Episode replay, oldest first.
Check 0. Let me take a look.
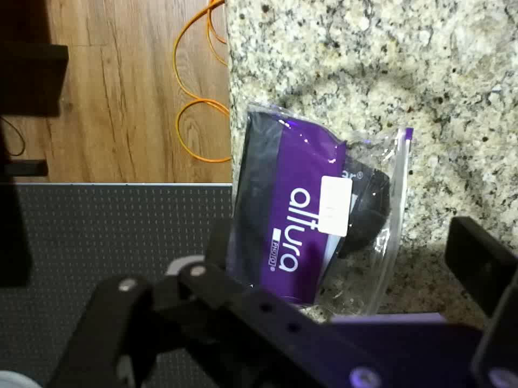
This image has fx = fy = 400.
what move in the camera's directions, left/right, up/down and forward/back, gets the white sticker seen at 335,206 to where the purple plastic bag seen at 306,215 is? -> 2.4 centimetres left, 0.8 centimetres down and 1.1 centimetres forward
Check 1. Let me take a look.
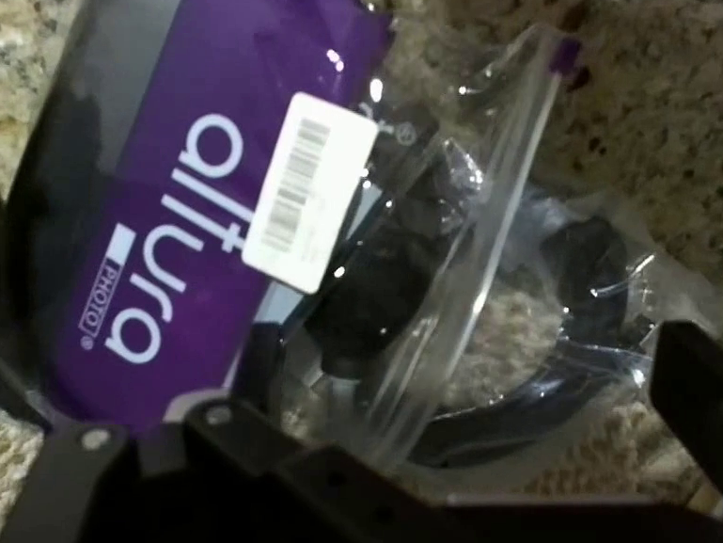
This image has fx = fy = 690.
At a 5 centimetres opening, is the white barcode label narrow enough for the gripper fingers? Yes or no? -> Yes
